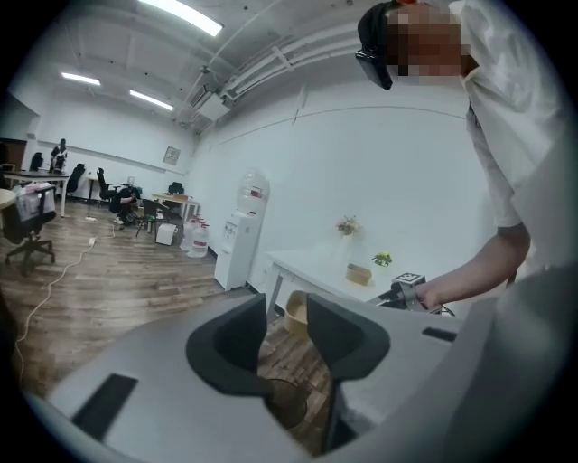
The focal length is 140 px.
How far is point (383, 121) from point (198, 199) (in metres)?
3.624

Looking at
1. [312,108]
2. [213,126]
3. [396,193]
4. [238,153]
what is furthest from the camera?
[213,126]

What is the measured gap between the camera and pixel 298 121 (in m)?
1.383

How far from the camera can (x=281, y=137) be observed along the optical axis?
4.960 ft

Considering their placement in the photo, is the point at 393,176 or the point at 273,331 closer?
the point at 393,176

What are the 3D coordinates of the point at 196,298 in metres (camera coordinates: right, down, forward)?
(-0.858, 0.654, 1.076)

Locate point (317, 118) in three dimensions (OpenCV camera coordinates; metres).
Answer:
(0.337, -1.221, 1.233)

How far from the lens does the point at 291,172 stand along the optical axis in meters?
1.365

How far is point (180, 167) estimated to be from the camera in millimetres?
3787

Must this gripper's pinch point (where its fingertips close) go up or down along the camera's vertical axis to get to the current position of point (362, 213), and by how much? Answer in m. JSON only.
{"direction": "up", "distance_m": 0.176}

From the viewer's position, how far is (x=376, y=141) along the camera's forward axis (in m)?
0.894

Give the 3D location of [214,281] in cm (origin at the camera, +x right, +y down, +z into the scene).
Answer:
(-86.0, 61.5, 145.7)

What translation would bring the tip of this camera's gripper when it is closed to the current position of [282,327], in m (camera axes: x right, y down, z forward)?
(-0.049, 0.834, 0.972)

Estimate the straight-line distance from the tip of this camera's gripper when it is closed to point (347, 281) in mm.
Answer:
504

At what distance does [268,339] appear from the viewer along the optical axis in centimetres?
91.1

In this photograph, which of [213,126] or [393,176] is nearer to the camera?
[393,176]

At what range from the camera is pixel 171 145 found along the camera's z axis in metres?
3.259

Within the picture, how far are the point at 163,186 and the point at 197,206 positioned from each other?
251.5cm

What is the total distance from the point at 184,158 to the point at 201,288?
482.6cm

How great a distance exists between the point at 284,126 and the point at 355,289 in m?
1.896

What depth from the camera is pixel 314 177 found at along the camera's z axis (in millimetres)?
1204

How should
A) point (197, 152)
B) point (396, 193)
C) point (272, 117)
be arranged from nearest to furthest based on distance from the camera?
point (396, 193) → point (272, 117) → point (197, 152)

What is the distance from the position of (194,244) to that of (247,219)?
1.162 m

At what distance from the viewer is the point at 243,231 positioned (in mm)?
1362

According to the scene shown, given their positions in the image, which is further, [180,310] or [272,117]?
[272,117]

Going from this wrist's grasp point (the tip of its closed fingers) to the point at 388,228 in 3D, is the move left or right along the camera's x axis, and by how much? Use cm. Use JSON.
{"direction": "right", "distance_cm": 70.9}

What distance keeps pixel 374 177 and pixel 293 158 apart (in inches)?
32.87
